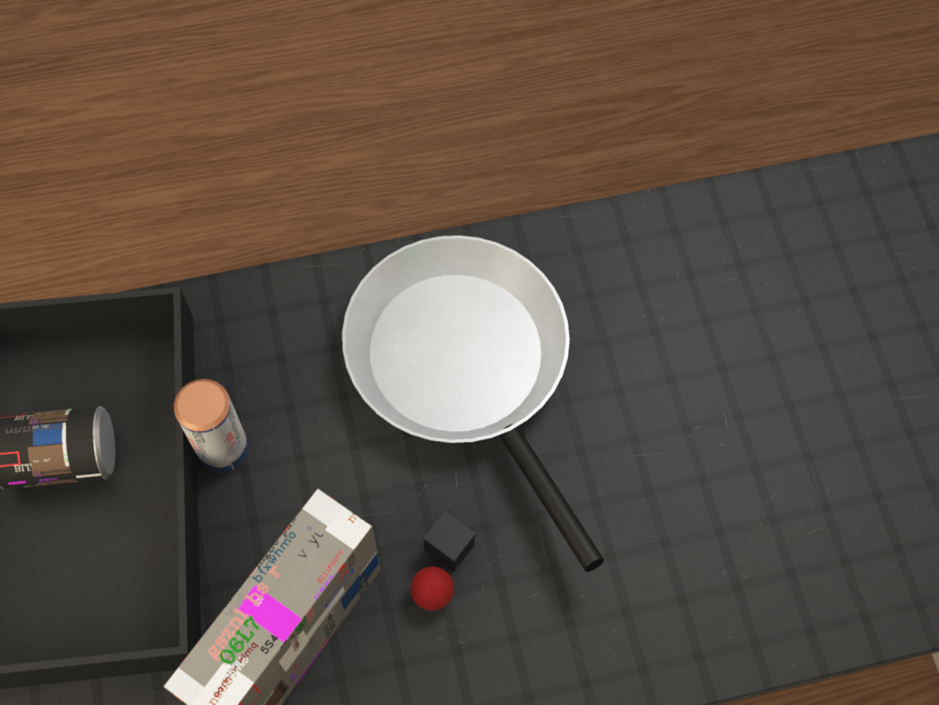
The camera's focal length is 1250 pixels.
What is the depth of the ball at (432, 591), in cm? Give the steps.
True span ~ 4.1 cm
Edge pixels: (432, 566), (432, 609)
Span in pixels = 609 - 566 = 43 px
Distance from the camera = focal length * true span / span in pixels = 1250 * 4.1 / 43 = 119.2 cm
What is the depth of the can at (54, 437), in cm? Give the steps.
True span ~ 7.3 cm
Edge pixels: (52, 410), (59, 483)
Span in pixels = sqrt((59 - 52)**2 + (483 - 410)**2) = 73 px
Distance from the camera = focal length * true span / span in pixels = 1250 * 7.3 / 73 = 125.0 cm
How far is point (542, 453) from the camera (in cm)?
132.0
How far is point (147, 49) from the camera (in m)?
2.39
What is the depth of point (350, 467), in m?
1.31
